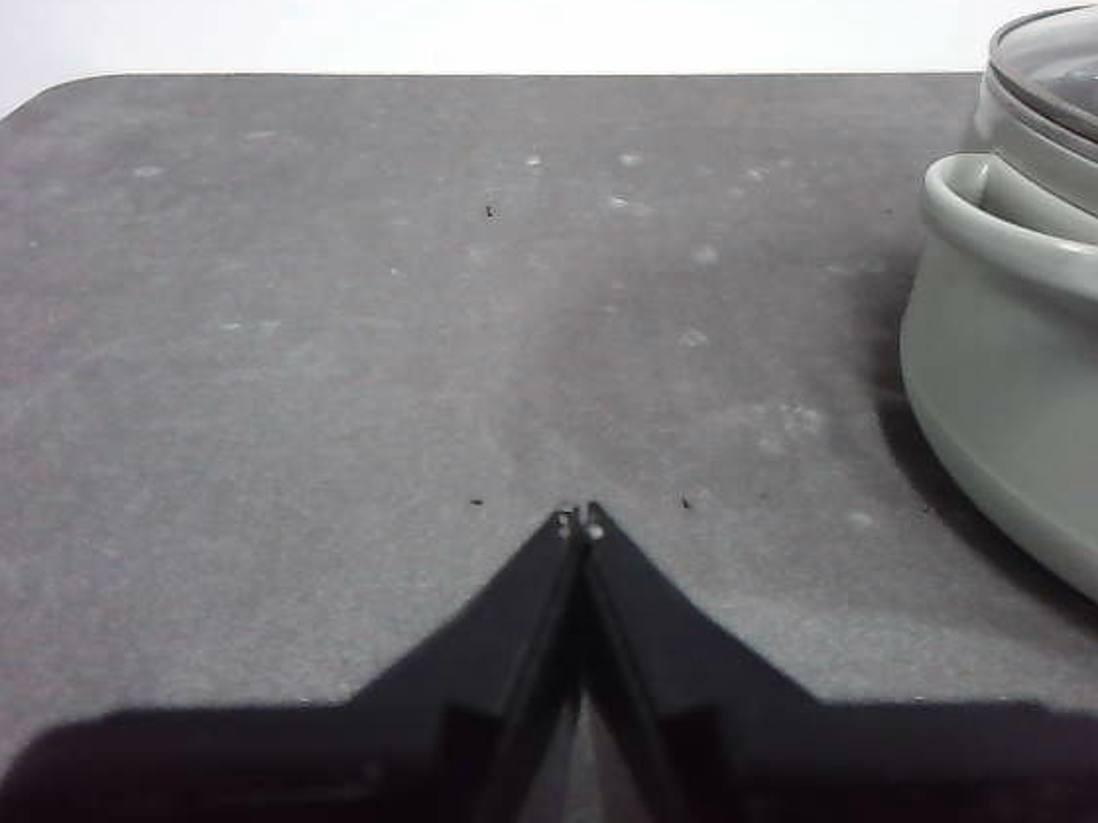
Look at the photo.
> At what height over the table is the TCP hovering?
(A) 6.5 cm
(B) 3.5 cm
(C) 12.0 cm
C
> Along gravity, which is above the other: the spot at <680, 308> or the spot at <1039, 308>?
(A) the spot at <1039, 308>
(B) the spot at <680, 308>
A
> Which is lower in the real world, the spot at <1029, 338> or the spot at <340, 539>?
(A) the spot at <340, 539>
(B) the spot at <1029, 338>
A
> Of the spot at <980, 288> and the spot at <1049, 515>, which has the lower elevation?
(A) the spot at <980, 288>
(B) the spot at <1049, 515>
B
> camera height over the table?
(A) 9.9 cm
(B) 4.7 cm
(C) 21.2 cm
C
